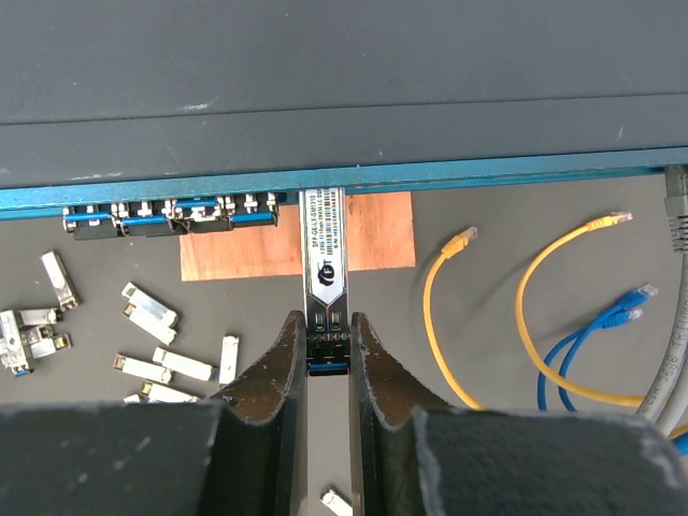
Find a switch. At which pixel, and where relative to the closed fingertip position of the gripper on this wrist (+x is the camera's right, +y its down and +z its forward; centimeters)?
(323, 97), offset (-0.2, -6.4, -3.7)

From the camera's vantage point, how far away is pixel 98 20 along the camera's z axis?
0.105m

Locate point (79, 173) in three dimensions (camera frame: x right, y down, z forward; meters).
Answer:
(-0.067, -0.022, 0.105)

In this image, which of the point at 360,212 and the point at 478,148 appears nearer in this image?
the point at 478,148

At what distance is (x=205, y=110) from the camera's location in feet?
0.357

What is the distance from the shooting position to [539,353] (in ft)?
1.395

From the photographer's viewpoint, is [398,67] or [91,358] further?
[91,358]

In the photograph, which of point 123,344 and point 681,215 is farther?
point 123,344

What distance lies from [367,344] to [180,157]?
68 mm

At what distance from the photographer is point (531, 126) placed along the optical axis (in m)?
0.119

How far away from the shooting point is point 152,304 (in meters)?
0.390

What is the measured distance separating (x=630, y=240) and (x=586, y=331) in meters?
0.112

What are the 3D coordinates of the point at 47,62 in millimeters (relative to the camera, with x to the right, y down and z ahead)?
(-74, -49, 104)

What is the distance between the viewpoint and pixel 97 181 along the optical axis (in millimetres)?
107

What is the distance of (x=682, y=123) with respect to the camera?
0.124 metres

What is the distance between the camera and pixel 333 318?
0.423 feet

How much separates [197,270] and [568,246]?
36.9 cm

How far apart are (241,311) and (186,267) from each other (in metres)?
0.065

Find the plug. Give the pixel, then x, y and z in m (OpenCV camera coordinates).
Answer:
(323,242), at (-0.006, -0.006, 0.126)
